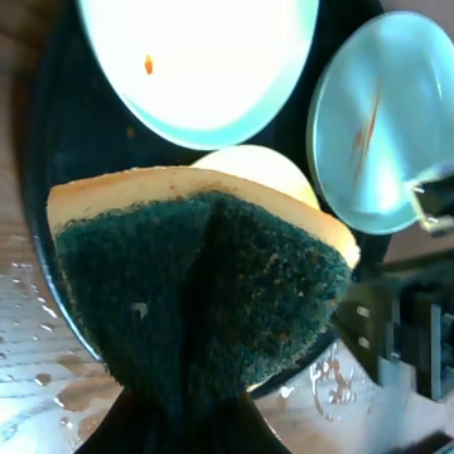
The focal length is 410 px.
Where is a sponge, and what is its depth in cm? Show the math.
Pixel: (206, 264)
Edge pixels: (145, 169), (272, 374)
Size in the image = √((272 − 145)² + (374 − 169)²) = 241 px
Actual size ≈ 4.3 cm
Depth = focal length × actual size ÷ size in the image = 410 × 4.3 ÷ 241 = 7.3 cm
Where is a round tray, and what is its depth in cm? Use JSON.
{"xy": [91, 140], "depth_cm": 23.5}
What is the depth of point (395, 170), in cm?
39.1
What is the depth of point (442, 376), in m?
0.23
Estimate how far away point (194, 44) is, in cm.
25.3
